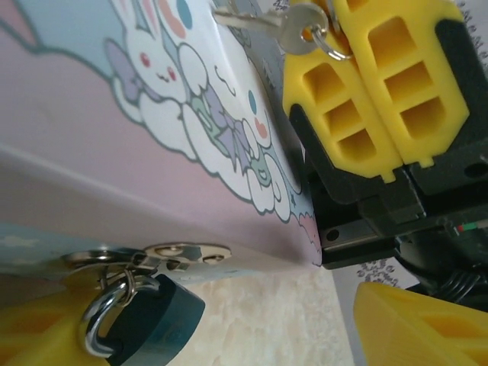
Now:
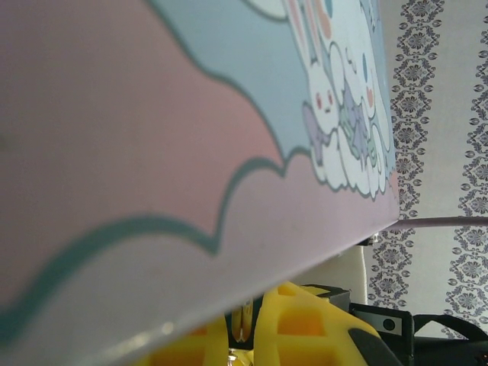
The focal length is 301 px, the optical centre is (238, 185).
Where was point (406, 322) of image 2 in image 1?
moved
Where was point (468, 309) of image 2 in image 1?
out of view
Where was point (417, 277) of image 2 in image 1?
out of view
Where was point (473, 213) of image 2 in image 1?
out of view
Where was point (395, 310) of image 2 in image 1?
moved
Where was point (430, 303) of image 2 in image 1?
out of view
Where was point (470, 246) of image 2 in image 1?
out of view
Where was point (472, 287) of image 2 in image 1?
out of view
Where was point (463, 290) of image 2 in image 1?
out of view
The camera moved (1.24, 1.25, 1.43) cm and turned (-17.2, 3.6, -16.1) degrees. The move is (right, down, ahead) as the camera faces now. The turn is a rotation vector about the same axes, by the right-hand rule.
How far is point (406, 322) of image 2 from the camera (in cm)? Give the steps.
Same point in image 1: it moved, so can't triangulate
Depth by eye ≈ 15.9 cm
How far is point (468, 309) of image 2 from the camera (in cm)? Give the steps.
Same point in image 1: out of view, so can't triangulate
Depth by eye ≈ 54.9 cm
